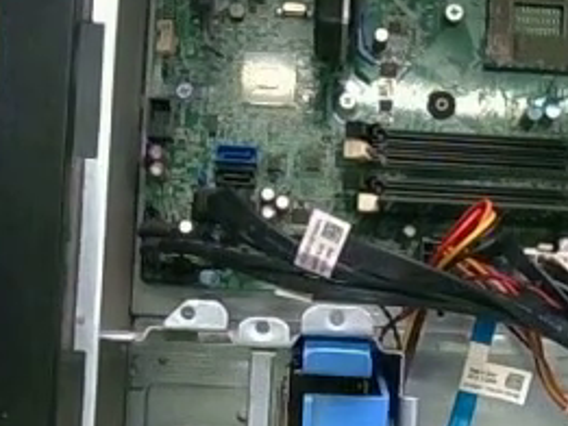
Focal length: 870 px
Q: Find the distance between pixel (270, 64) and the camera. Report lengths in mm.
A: approx. 365 mm
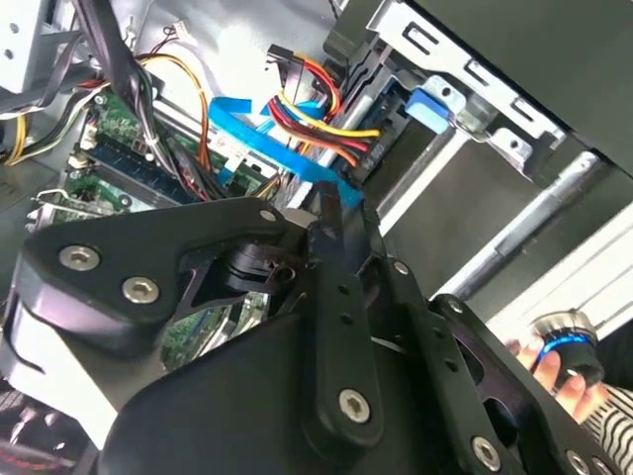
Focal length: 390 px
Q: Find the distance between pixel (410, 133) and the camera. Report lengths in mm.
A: approx. 159 mm
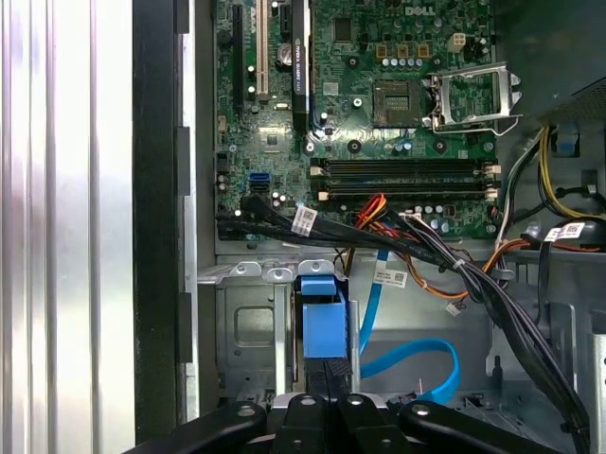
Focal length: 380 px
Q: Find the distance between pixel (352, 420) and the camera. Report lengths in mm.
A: approx. 101 mm
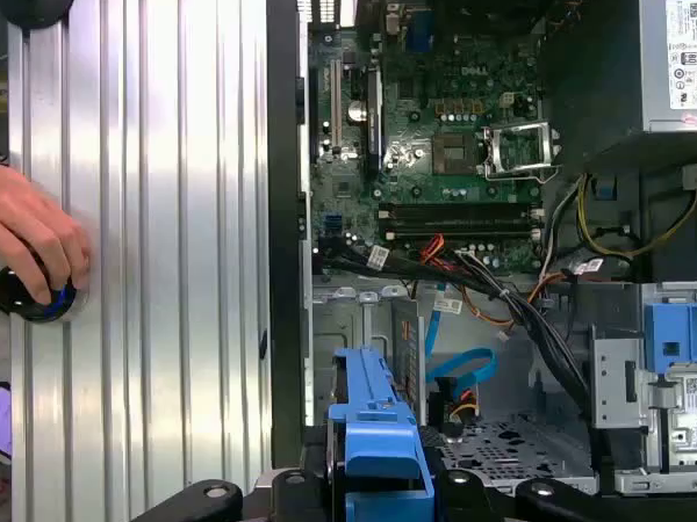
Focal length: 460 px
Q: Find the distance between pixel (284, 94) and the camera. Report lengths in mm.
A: approx. 297 mm
